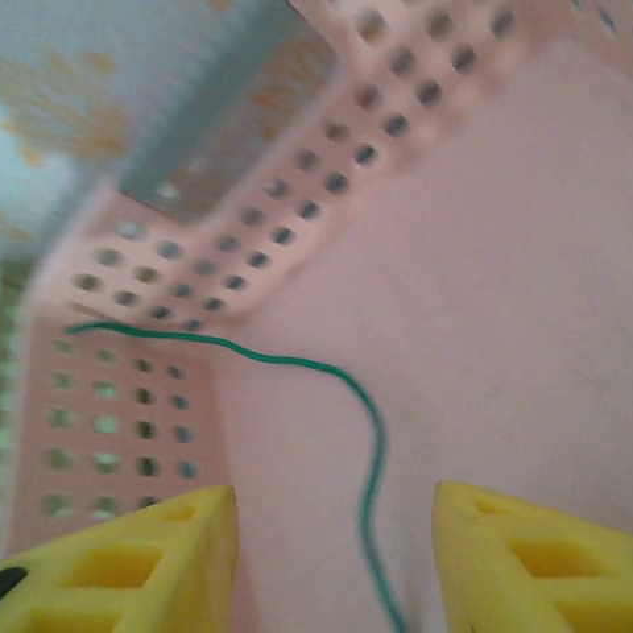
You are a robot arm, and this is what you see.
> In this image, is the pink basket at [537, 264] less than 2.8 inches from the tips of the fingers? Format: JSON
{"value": false}
